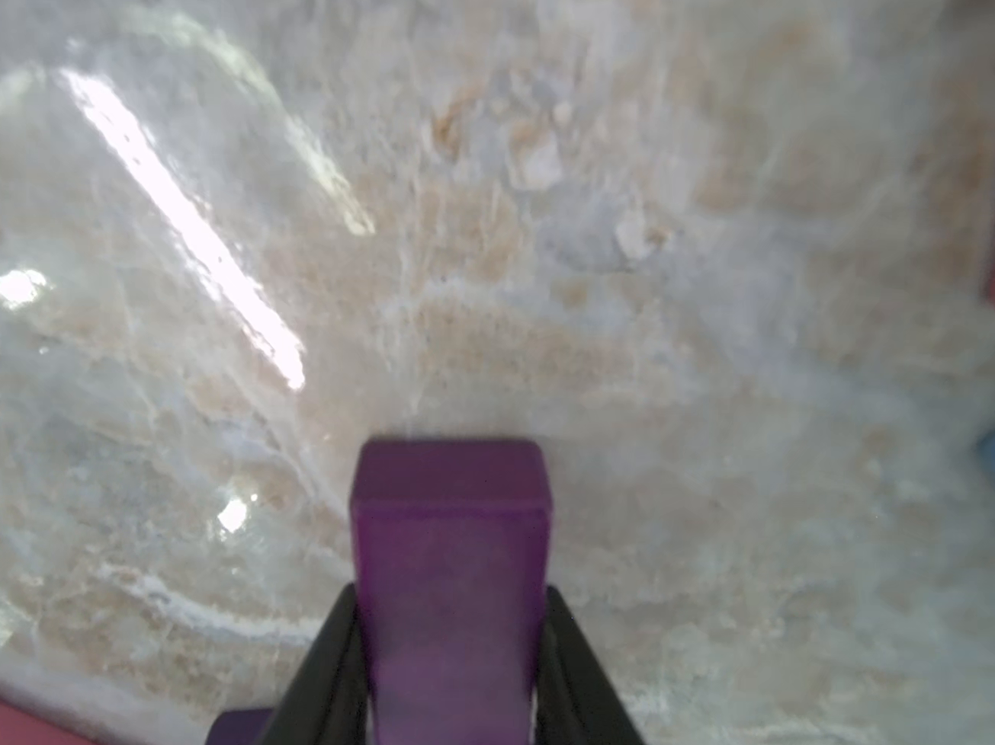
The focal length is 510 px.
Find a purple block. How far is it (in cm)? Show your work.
Position in the image: (451, 500)
Edge pixels: (357, 599), (544, 597)
Size in the image = sqrt((544 - 357)**2 + (599 - 597)**2) = 187 px
Real size ~ 2.8 cm
Depth = focal length * real size / size in the image = 510 * 2.8 / 187 = 7.6 cm
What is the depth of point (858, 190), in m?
0.067
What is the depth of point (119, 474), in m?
0.087
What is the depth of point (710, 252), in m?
0.071
